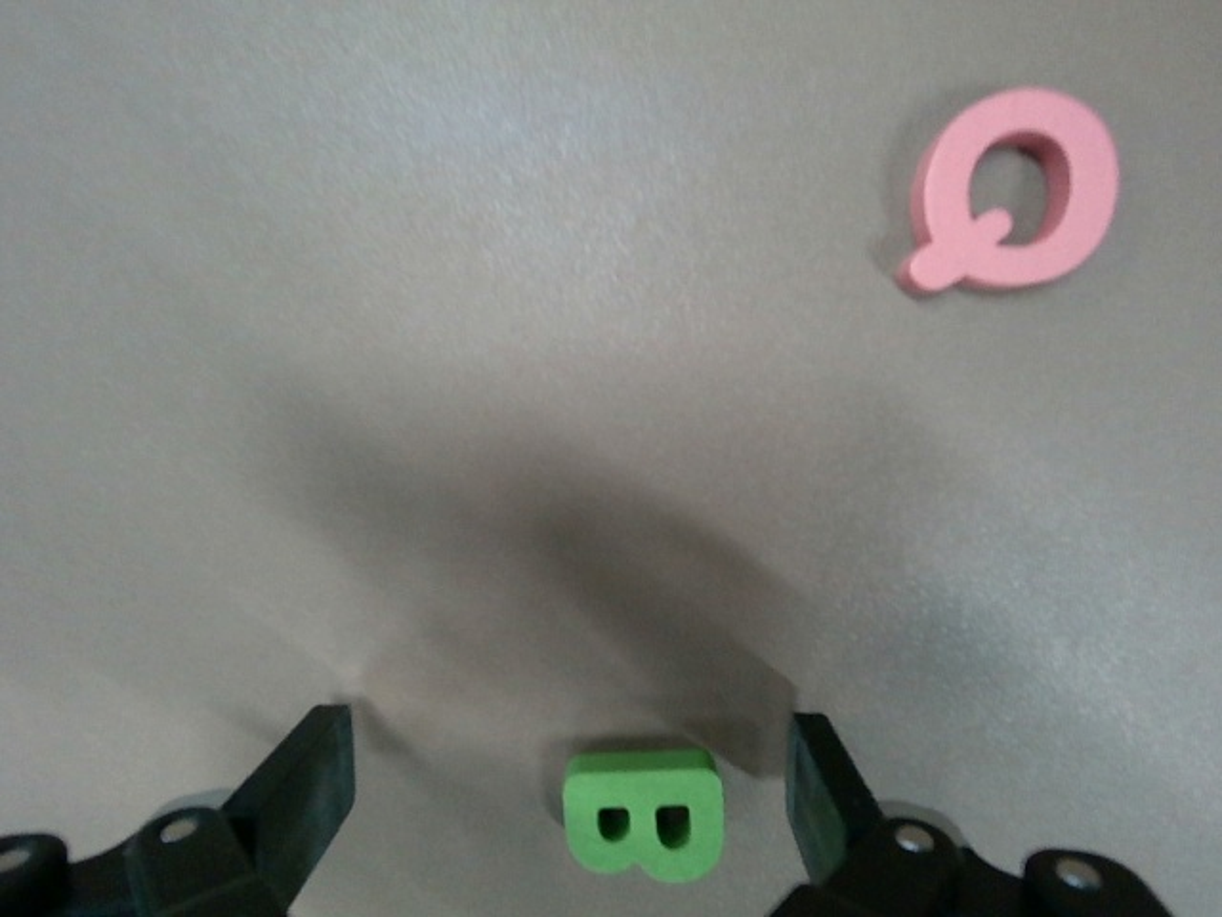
Input: Seen by the camera, which item is not farther right, the pink letter near (961, 247) or the small green letter near (638, 807)?
Output: the small green letter
Input: In the camera image, which one lacks the other on its left side: the small green letter near (638, 807) or the pink letter near (961, 247)?
Output: the small green letter
